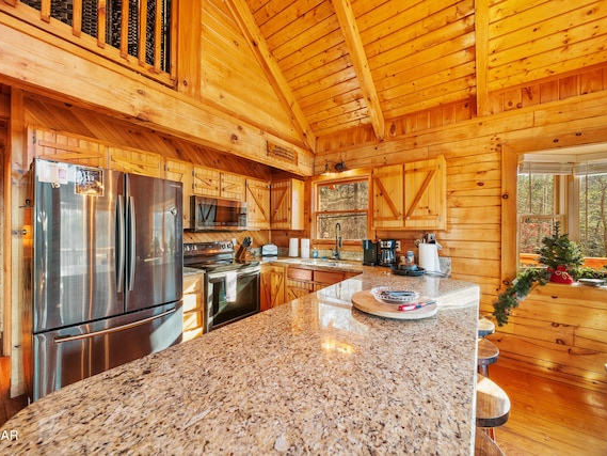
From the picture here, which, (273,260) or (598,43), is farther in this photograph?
(273,260)

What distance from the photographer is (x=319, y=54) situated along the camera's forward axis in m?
2.90

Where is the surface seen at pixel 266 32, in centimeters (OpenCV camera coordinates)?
(-43, -227, 296)

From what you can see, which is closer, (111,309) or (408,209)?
(111,309)

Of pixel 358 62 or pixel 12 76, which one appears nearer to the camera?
pixel 12 76

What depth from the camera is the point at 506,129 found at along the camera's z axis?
2.58 metres

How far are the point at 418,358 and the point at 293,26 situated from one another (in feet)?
10.8

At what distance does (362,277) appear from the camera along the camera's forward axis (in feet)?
6.76

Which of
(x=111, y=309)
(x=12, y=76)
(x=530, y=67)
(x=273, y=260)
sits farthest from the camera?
(x=273, y=260)

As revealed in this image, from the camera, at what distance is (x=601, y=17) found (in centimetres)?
193

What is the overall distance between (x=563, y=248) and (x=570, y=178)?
790 mm

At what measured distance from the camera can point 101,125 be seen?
257 cm

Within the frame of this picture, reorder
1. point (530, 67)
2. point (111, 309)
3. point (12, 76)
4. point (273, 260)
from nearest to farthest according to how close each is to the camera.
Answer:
point (12, 76)
point (111, 309)
point (530, 67)
point (273, 260)

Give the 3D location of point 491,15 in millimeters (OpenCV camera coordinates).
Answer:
(1646, -1855, 2159)

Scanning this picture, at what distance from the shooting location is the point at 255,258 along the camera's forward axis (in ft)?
12.7

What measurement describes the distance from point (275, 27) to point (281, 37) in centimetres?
11

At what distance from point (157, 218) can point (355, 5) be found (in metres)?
2.71

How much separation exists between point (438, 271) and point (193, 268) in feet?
8.67

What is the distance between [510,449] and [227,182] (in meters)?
3.66

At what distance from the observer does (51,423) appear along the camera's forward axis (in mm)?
517

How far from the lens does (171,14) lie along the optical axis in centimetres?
226

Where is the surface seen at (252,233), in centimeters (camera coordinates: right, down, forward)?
(-83, 9, 420)

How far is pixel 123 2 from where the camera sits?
1.96 metres
